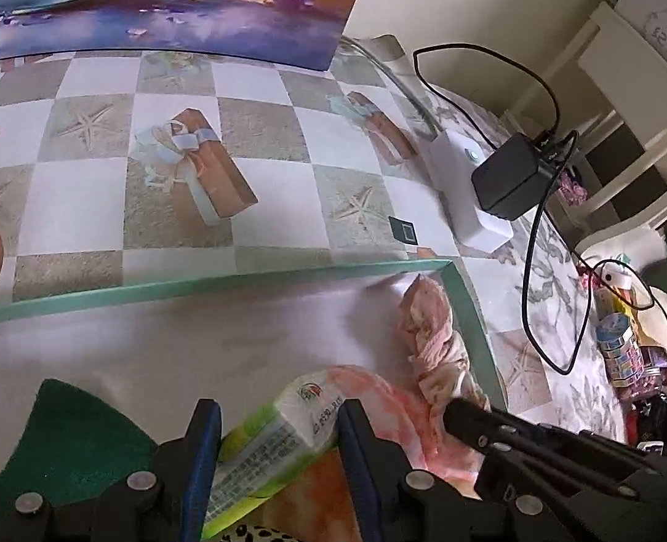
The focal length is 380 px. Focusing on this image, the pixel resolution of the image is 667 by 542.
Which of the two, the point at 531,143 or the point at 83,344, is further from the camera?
the point at 531,143

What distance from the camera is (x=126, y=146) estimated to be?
0.679ft

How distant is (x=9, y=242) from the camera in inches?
5.86

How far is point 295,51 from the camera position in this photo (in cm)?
32.0

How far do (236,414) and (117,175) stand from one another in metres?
0.15

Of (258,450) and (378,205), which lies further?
(378,205)

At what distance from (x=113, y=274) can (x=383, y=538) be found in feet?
0.57

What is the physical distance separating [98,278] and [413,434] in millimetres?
173

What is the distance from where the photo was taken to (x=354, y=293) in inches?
8.85

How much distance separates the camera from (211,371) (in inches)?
6.64

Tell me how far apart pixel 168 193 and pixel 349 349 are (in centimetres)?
13.9

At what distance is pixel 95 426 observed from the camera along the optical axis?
110mm

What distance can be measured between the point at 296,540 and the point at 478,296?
231mm

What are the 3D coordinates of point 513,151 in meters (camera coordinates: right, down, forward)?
(0.144, -0.096, 0.265)

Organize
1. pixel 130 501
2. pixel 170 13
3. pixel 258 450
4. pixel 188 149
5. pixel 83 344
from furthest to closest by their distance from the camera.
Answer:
1. pixel 170 13
2. pixel 188 149
3. pixel 83 344
4. pixel 258 450
5. pixel 130 501

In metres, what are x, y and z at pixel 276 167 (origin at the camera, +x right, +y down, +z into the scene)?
(-0.037, -0.071, 0.249)

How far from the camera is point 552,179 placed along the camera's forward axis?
25.5 centimetres

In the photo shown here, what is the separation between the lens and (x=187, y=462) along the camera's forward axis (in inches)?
2.95

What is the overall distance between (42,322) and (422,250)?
0.821 feet

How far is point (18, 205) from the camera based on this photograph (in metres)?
0.16

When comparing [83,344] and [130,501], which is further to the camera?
[83,344]

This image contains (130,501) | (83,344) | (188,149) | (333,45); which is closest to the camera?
(130,501)

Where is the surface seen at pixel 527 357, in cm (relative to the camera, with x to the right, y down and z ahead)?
(16.6, 6.7, 28.5)
